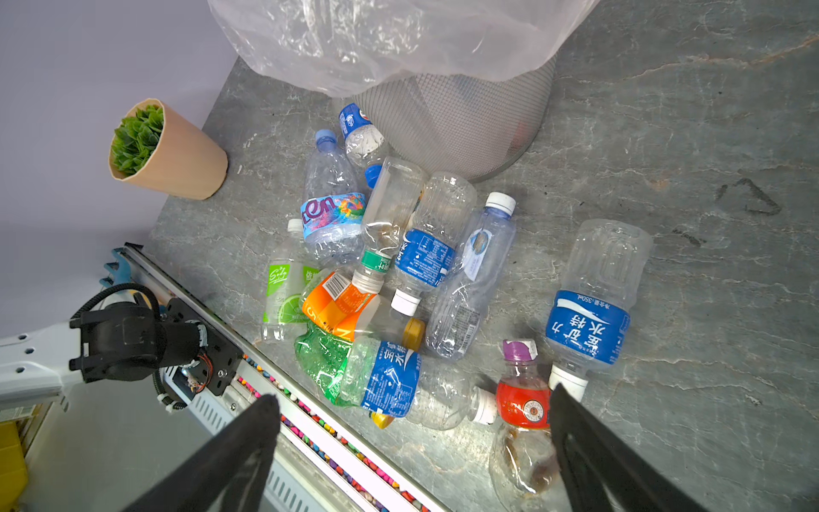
Lateral shift needed to align the end effector with the blue-labelled bottle @ <587, 326>? Answer: Maybe 15.7 cm to the right.
How far ahead of the fingertips is the blue-labelled bottle @ <587, 326>, measured along the gripper's pointing direction? Answer: Looks like 13.6 cm.
